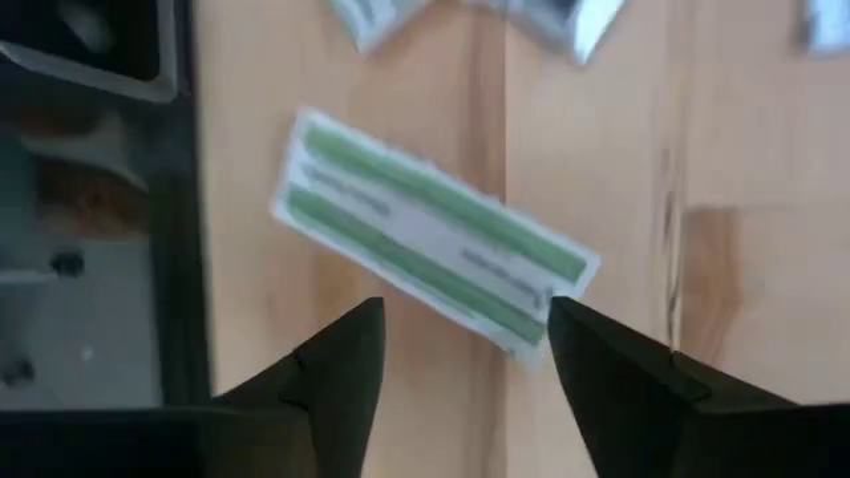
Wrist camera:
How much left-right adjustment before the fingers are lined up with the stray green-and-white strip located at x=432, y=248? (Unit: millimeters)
Left 10 millimeters.
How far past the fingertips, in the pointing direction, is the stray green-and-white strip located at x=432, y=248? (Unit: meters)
0.014 meters.
